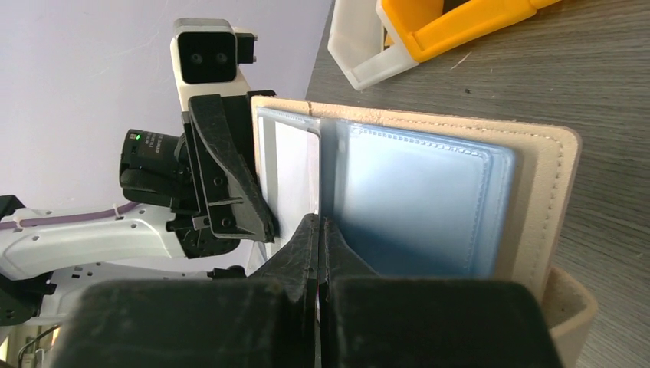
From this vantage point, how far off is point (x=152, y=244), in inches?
14.0

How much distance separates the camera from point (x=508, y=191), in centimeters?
7.5

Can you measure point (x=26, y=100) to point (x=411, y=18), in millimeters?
688

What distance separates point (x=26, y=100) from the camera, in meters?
0.597

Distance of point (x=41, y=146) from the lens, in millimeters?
627

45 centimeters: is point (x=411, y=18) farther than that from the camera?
Nope.

